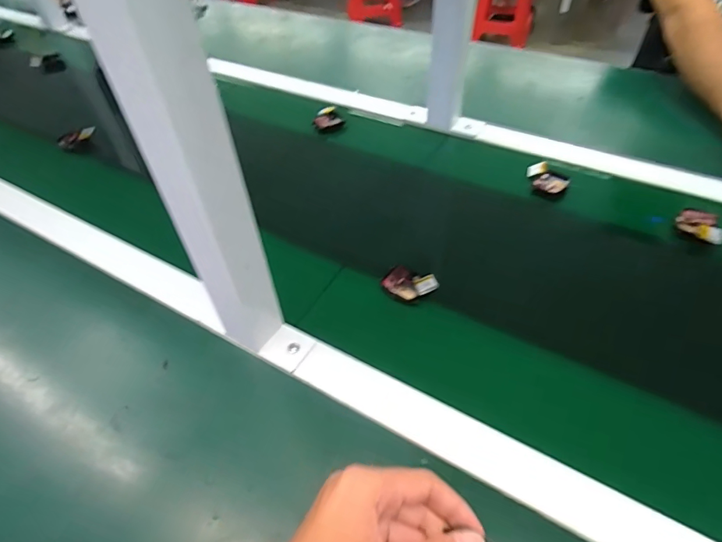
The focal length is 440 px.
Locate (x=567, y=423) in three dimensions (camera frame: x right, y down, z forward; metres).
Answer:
(0.260, 0.192, 0.558)

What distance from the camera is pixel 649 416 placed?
20.14 inches

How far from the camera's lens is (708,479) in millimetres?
462

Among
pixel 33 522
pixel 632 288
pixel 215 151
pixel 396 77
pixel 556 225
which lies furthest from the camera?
pixel 396 77

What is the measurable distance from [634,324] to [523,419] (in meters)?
0.181

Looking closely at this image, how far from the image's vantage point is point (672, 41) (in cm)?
70.2

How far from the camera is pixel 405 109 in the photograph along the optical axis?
68.5 cm

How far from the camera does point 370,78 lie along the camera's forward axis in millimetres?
879

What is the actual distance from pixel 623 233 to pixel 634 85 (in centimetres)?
41.4

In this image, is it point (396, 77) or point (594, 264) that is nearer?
point (594, 264)

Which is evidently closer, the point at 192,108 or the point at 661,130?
the point at 192,108

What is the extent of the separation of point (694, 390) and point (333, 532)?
459 mm

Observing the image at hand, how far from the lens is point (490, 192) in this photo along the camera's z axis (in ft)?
2.138

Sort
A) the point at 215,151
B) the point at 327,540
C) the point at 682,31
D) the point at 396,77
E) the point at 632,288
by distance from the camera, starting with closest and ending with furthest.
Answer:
the point at 327,540, the point at 215,151, the point at 632,288, the point at 682,31, the point at 396,77

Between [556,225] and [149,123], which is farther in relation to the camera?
[556,225]

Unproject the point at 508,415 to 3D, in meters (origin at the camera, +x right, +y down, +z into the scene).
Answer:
(0.194, 0.190, 0.585)

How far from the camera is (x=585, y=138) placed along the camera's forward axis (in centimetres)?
73.3

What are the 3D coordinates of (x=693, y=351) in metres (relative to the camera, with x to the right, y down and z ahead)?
(0.371, 0.089, 0.496)

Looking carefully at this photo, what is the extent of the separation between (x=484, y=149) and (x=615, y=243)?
0.219 meters

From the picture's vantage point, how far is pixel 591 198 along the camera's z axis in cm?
57.7

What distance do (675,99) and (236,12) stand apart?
0.939 meters

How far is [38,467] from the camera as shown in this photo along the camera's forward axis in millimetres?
359

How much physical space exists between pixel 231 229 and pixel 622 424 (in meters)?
0.499
